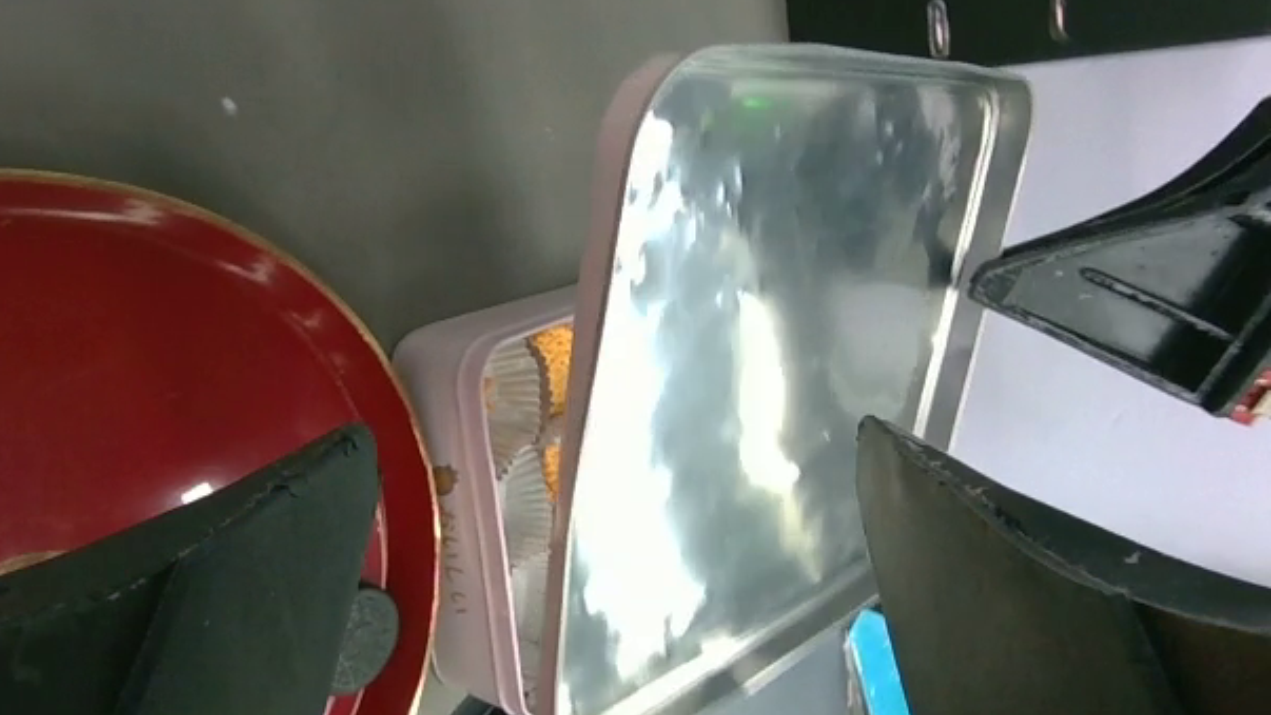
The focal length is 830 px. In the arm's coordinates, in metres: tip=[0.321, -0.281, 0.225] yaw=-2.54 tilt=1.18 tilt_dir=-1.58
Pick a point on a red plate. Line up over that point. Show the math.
Red plate: pixel (125, 355)
Where the gripper would land: (120, 390)
Error right in the picture ≈ 0.001 m
Error up in the picture ≈ 0.012 m
Picture right, in the arm's axes = (cos(yaw), sin(yaw)) = (cos(-2.54), sin(-2.54)) = (-0.824, -0.566)
Picture up, in the arm's axes = (-sin(yaw), cos(yaw)) = (0.566, -0.824)
Move = error right * picture right + error up * picture up = 0.001 * (-0.824, -0.566) + 0.012 * (0.566, -0.824) = (0.006, -0.010) m
Target = tip + move = (0.321, -0.281) + (0.006, -0.010) = (0.327, -0.291) m
Distance to move = sqrt(0.006^2 + (-0.010)^2) = 0.012 m
Already lined up (within 0.02 m)? 0.012 < 0.02, so yes
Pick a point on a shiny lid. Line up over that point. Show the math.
Shiny lid: pixel (795, 197)
Where the gripper would land: (120, 390)
Error right in the picture ≈ 0.073 m
Error up in the picture ≈ 0.053 m
Picture right, in the arm's axes = (cos(yaw), sin(yaw)) = (cos(-2.54), sin(-2.54)) = (-0.824, -0.566)
Picture up, in the arm's axes = (-sin(yaw), cos(yaw)) = (0.566, -0.824)
Move = error right * picture right + error up * picture up = 0.073 * (-0.824, -0.566) + 0.053 * (0.566, -0.824) = (-0.030, -0.085) m
Target = tip + move = (0.321, -0.281) + (-0.030, -0.085) = (0.291, -0.366) m
Distance to move = sqrt((-0.030)^2 + (-0.085)^2) = 0.090 m
Already lined up (within 0.02 m)? 0.090 >= 0.02, so no
